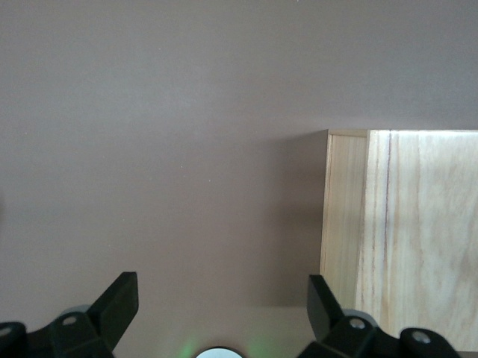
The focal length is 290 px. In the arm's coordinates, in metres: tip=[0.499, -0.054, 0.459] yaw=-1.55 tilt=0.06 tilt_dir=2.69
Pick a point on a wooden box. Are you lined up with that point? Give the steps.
Wooden box: pixel (399, 255)
Going straight down, the gripper lands at: (242, 181)
Error right in the image ≈ 0.236 m
Error up in the image ≈ -0.087 m
Image right, in the arm's axes = (cos(yaw), sin(yaw)) = (cos(-1.55), sin(-1.55)) = (0.021, -1.000)
Image up, in the arm's axes = (-sin(yaw), cos(yaw)) = (1.000, 0.021)
Move = error right × image right + error up × image up = 0.236 × (0.021, -1.000) + (-0.087) × (1.000, 0.021) = (-0.082, -0.238) m
Goal = tip + move = (0.499, -0.054) + (-0.082, -0.238) = (0.417, -0.292) m
Length of the move = √((-0.082)² + (-0.238)²) = 0.252 m
Lined up (within 0.02 m)? 0.252 ≥ 0.02, so no
